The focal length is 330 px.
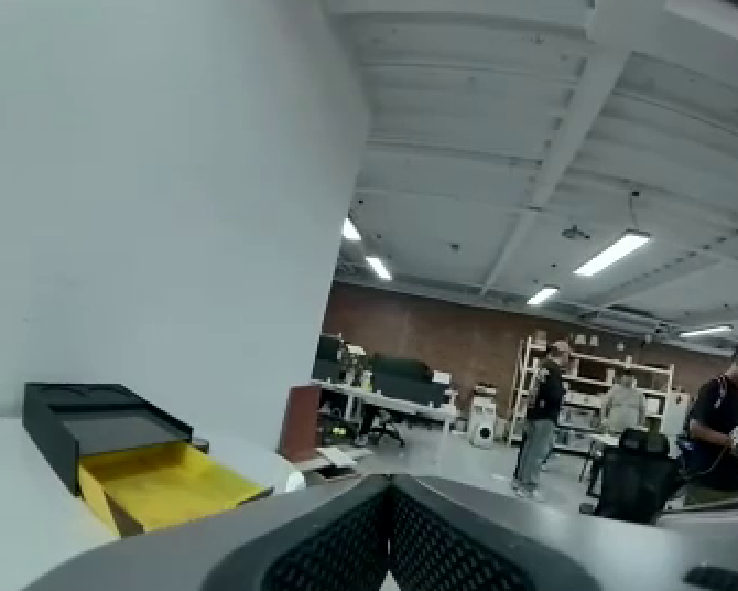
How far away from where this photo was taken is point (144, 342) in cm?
76.1

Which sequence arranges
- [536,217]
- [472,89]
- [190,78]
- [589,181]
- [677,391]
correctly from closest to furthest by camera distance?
1. [190,78]
2. [472,89]
3. [589,181]
4. [536,217]
5. [677,391]

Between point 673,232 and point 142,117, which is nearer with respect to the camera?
point 142,117

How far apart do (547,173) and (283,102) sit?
189.5 cm

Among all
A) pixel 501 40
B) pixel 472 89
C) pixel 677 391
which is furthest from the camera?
pixel 677 391

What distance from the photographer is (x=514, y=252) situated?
3987mm

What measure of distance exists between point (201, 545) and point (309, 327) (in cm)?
175.4

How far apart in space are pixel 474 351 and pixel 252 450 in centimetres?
450.1

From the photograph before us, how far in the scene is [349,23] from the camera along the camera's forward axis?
4.936 ft

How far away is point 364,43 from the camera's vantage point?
1.630 meters

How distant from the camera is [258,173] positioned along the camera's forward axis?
1.125 meters

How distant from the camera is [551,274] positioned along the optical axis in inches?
171.80

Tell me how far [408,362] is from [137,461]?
3528 mm

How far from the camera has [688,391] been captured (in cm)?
399.5

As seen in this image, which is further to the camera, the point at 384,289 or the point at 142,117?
the point at 384,289

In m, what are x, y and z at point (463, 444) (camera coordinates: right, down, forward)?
(1.433, 2.265, 4.633)

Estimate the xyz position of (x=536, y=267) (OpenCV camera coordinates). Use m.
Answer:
(2.328, -0.400, 4.296)

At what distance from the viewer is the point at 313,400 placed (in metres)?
1.950

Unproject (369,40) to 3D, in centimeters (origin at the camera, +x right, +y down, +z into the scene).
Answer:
(-1.2, -142.4, 160.4)

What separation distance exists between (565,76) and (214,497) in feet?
7.342

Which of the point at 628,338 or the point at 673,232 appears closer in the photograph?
the point at 673,232

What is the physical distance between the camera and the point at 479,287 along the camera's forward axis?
16.088 ft

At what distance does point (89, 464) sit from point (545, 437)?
377.3cm
